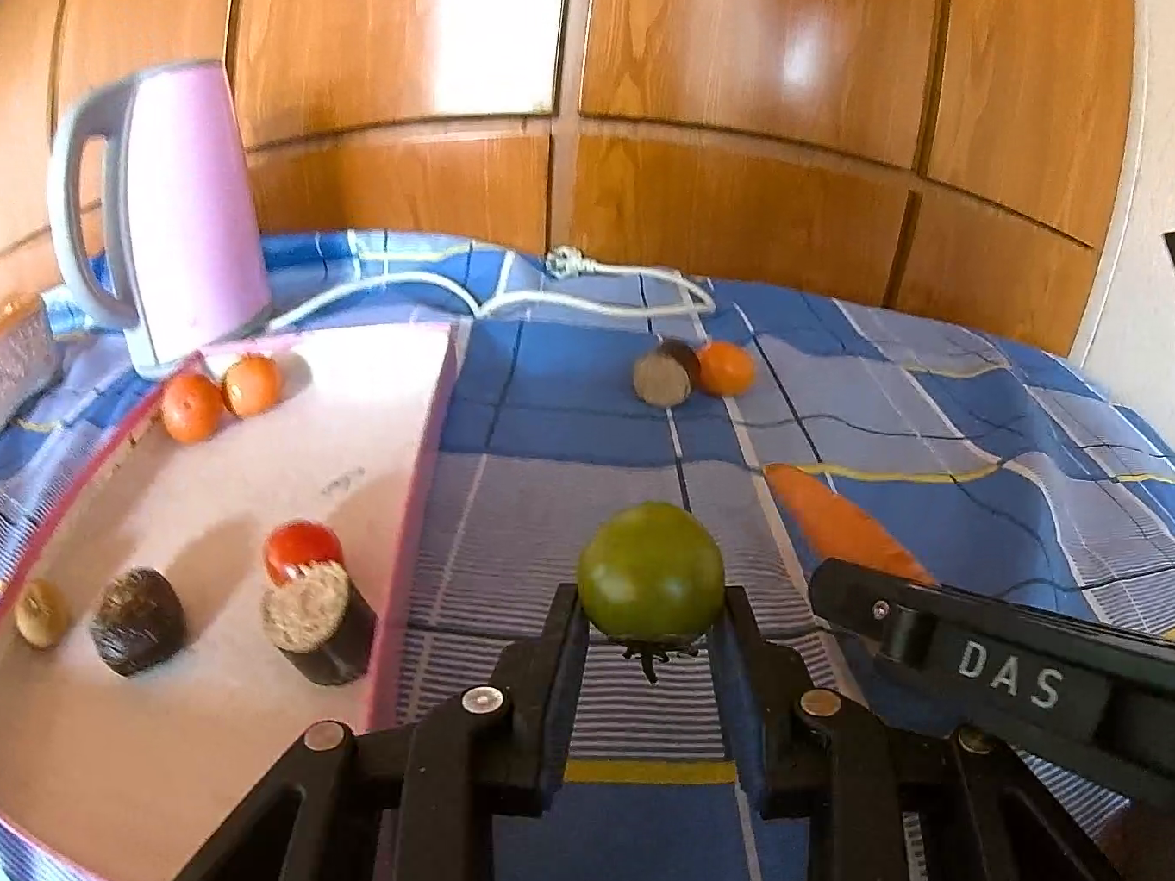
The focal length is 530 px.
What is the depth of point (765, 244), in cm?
52.1
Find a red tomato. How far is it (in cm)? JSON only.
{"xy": [296, 546], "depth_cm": 14.5}
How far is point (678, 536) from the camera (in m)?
0.108
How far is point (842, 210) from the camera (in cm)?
50.4
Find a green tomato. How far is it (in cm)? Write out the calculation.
Pixel: (650, 577)
Opposite edges: (578, 569), (723, 579)
Apparent span = √((723 − 578)² + (579 − 569)²) = 145 px
Real span ≈ 3.0 cm
Distance from the camera = focal length × real span ÷ apparent span = 530 × 3.0 ÷ 145 = 11.0 cm
